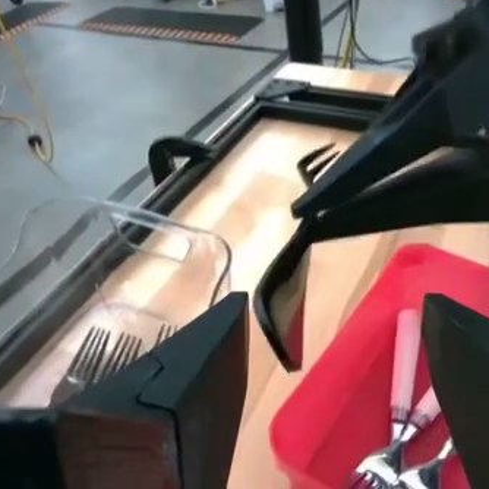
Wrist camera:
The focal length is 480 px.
[INFO] hand-frame displacement to the tines at (308, 224) (cm; positive means right and up and forward): (-0.6, 0.5, 4.8)
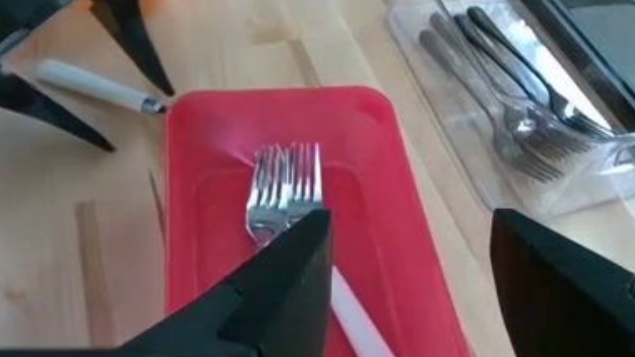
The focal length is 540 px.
[INFO] hand-frame displacement to the red bin at (204, 241) (cm; use signs: + is right and up and forward): (-10.9, -10.9, 17.8)
